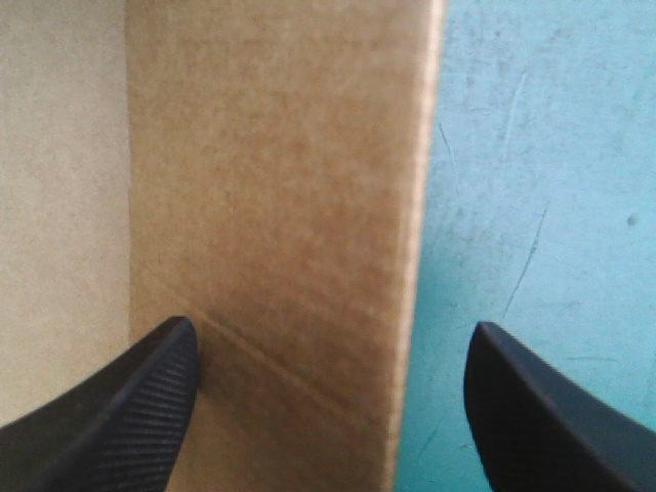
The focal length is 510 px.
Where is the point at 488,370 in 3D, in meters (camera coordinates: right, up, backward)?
(0.034, -0.031, -0.107)

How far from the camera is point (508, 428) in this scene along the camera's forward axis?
0.098m

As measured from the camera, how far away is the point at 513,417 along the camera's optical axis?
96mm

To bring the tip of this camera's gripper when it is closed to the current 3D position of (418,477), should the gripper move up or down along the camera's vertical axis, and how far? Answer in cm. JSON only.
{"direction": "down", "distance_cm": 6.8}

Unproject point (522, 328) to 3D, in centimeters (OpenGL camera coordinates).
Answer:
(7.5, -4.1, -19.6)

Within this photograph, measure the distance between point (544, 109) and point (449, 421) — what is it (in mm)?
125

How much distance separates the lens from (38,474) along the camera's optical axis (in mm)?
61

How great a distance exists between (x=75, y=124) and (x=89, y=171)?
0.75 inches

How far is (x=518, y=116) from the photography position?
19.3 centimetres

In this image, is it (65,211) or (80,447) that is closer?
(80,447)

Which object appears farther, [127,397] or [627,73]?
[627,73]

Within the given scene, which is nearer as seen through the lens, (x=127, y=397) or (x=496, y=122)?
(x=127, y=397)

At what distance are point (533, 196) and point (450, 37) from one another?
6.8cm

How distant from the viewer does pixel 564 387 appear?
9.0 centimetres

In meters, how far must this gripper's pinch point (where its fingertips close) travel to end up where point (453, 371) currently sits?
0.093

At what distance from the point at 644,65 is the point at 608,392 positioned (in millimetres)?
124

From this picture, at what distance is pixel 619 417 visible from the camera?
0.081 metres

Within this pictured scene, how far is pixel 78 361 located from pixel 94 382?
0.129m

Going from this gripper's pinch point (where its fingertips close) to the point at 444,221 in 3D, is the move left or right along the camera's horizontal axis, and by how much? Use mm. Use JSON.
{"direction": "right", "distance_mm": 44}

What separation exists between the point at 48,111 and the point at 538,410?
197mm

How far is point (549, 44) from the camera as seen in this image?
0.628 feet

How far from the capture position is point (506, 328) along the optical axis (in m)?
0.196

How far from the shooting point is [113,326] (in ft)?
0.653

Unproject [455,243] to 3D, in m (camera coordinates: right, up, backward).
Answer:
(0.050, -0.008, -0.196)

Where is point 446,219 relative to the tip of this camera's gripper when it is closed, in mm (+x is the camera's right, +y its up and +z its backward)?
(45, 33, -74)
